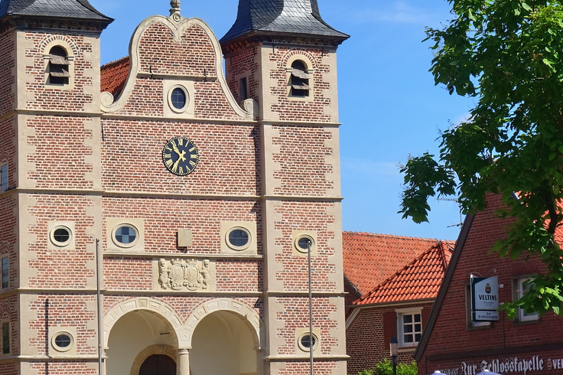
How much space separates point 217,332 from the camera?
45926 mm

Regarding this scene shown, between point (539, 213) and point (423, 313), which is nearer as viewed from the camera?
point (539, 213)

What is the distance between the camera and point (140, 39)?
43.8 meters

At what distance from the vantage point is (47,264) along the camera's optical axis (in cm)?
4168

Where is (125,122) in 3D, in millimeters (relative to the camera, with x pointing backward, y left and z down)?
(-43543, 4542, -1876)

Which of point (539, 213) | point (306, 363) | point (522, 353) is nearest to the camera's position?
point (539, 213)

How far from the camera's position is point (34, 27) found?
42.4 m

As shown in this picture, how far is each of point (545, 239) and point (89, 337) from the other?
16.9 m

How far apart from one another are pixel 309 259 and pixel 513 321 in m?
9.03

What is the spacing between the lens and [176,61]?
44.3 meters

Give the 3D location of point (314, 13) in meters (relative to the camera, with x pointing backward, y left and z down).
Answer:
(-46.50, -1.03, -5.38)

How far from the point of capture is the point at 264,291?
146ft

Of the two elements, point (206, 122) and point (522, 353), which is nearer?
point (522, 353)

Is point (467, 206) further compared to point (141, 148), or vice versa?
point (141, 148)

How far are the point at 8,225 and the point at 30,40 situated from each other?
5.28m

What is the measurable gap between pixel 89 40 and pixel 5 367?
9576mm

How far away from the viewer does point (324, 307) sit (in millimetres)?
45003

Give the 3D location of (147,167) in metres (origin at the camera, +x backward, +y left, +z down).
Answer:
(-43.57, 3.89, -0.56)

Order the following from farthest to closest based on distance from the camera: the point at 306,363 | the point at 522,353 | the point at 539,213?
1. the point at 306,363
2. the point at 522,353
3. the point at 539,213

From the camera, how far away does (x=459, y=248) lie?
4004 centimetres

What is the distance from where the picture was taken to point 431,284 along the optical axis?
45.6m

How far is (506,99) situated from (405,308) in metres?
19.0

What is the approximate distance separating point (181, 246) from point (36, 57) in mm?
6890
